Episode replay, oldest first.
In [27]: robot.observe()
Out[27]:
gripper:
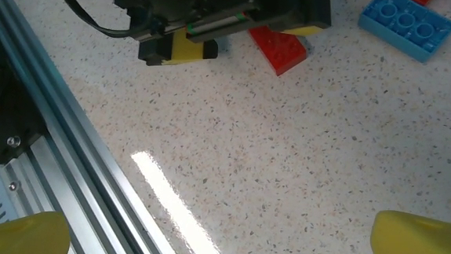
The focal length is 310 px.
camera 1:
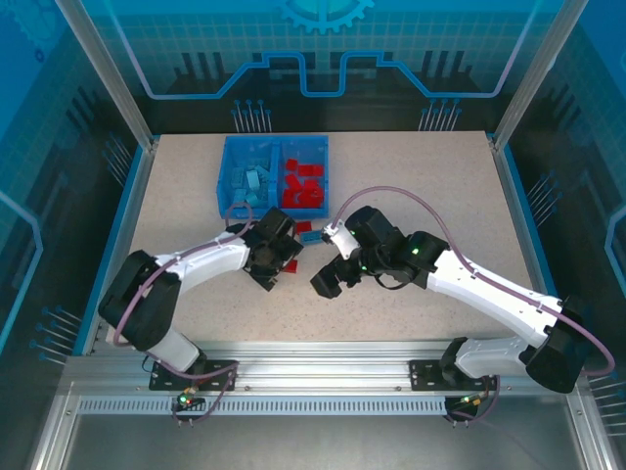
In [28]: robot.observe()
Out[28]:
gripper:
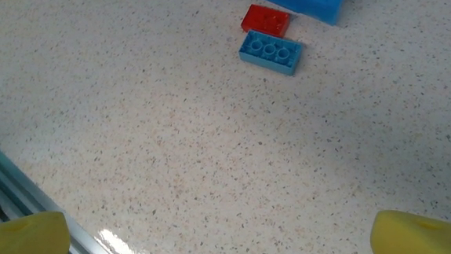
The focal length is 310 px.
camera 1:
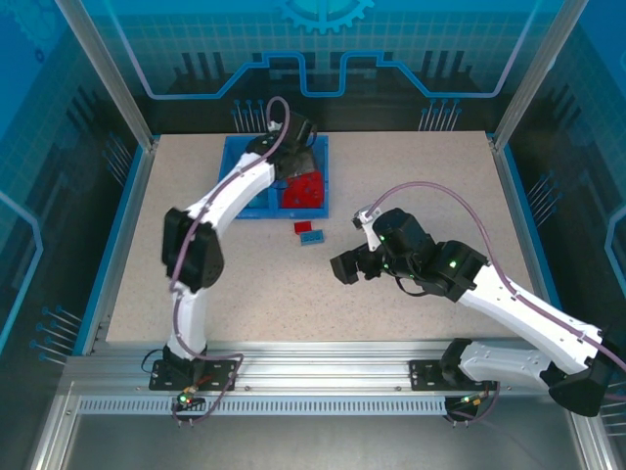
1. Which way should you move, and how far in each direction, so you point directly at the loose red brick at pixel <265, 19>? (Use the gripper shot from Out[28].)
Right by 0.057 meters, up by 0.011 meters.
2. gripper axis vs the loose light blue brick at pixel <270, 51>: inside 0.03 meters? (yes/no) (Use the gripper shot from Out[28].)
No.
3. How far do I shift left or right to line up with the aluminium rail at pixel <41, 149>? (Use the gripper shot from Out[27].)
Left by 0.201 meters.
